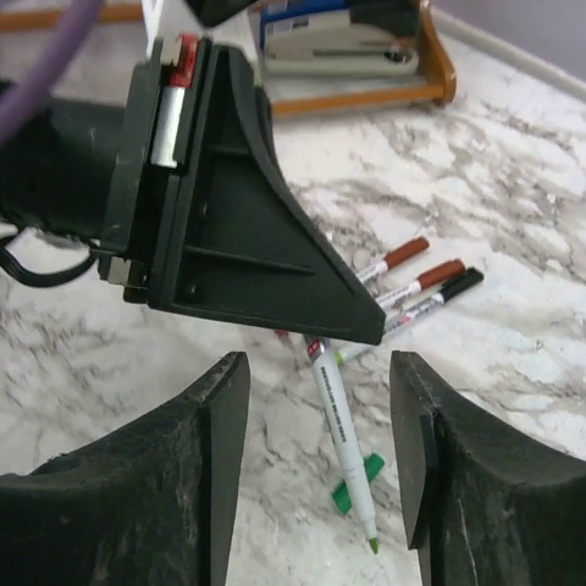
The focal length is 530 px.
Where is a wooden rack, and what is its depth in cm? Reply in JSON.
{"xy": [437, 92], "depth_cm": 50.2}
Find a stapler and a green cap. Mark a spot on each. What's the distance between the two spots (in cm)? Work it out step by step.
Stapler: pixel (325, 37), depth: about 49.4 cm
Green cap: pixel (372, 463), depth: about 33.8 cm
Gap in the image plane: about 35.2 cm
Depth gap = 49.4 - 33.8 = 15.6 cm
Total distance = sqrt(gap in the image plane^2 + depth gap^2) = sqrt(35.2^2 + 15.6^2) = 38.5 cm
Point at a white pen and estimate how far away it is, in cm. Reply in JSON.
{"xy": [451, 267], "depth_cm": 41.6}
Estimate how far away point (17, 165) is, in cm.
19.4
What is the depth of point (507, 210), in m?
0.463
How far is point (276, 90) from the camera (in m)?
0.507
